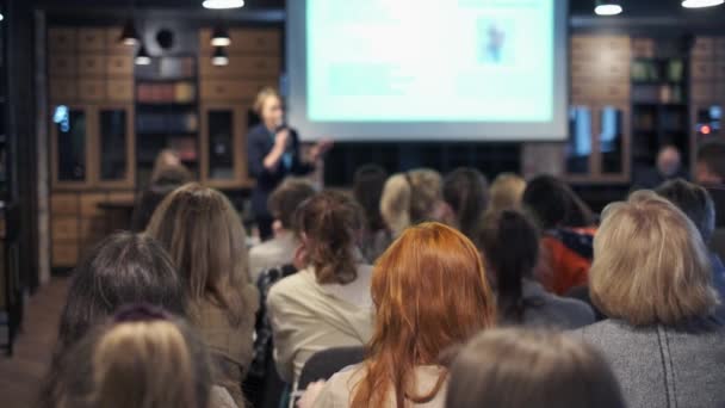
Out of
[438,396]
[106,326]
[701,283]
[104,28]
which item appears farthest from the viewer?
[104,28]

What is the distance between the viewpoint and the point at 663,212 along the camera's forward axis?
85.6 inches

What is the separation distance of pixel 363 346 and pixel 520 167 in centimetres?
917

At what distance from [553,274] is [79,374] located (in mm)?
3140

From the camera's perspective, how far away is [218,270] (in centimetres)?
278

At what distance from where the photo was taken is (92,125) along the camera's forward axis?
10828 millimetres

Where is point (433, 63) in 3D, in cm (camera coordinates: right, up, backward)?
(51, 100, -697)

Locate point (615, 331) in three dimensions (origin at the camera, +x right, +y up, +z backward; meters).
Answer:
(0.55, -0.28, -2.12)

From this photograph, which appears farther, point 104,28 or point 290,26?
point 104,28

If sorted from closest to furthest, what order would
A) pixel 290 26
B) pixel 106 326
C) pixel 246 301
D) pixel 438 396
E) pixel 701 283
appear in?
pixel 106 326
pixel 438 396
pixel 701 283
pixel 246 301
pixel 290 26

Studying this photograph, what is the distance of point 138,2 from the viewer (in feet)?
29.0

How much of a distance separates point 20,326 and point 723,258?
214 inches

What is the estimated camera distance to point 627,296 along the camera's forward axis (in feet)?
6.92

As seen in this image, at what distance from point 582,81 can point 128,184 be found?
5.48 metres

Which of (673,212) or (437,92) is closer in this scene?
(673,212)

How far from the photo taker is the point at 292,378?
3209 millimetres

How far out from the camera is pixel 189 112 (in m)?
11.2

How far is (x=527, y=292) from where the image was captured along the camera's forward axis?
3117mm

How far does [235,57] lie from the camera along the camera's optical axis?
11023 mm

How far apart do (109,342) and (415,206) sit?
164 inches

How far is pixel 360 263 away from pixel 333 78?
3873mm

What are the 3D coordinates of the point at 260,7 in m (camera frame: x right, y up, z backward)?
(-0.93, 1.78, -8.88)

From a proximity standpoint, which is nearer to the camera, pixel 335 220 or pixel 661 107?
pixel 335 220
